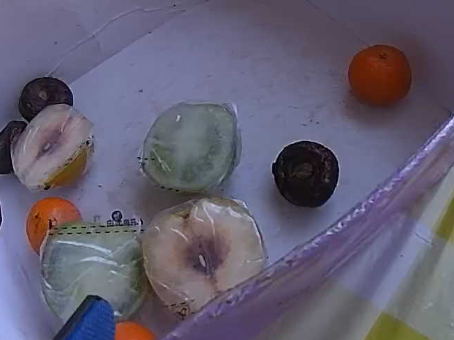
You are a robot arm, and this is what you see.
Would a coin placed midway between the round fruit at pixel (380, 78) and the orange at pixel (51, 213) be on the right of the orange at pixel (51, 213) in the photo?
(1) no
(2) yes
Answer: (2) yes
Counting sideways only, which of the round fruit at pixel (380, 78) or the orange at pixel (51, 213) sits farther from the right side of the frame?
(1) the orange
(2) the round fruit
Answer: (1) the orange
If each object's y is its pixel distance from the top edge of the image, which is nearer zero, the round fruit at pixel (380, 78) or the orange at pixel (51, 213)?
(1) the round fruit
(2) the orange
Answer: (1) the round fruit
